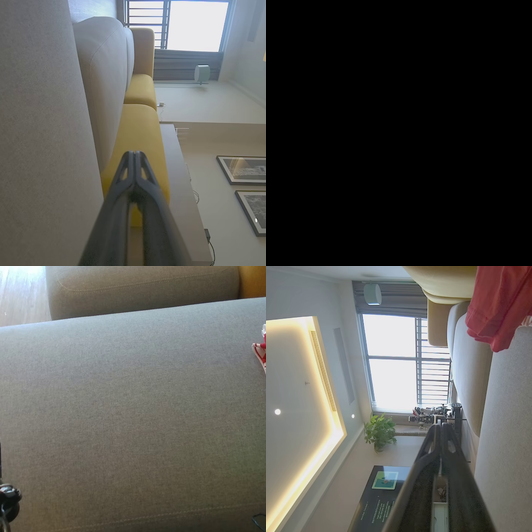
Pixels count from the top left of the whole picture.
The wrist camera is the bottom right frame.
- distance from camera to the garment located at (515, 299)? (Unit: m)
- 0.15 m
- Measure the spot at pixel (408, 393) to the garment located at (515, 299), straight line. (Unit: m)
- 3.81 m
- Farther one, the spot at pixel (343, 401) or the spot at pixel (299, 401)?
- The spot at pixel (343, 401)
- Estimate how far from the lens the spot at pixel (338, 430) is. (Unit: m)
- 3.44 m
- For this image, determine the depth of the spot at pixel (320, 367). (Unit: m)
- 2.95 m
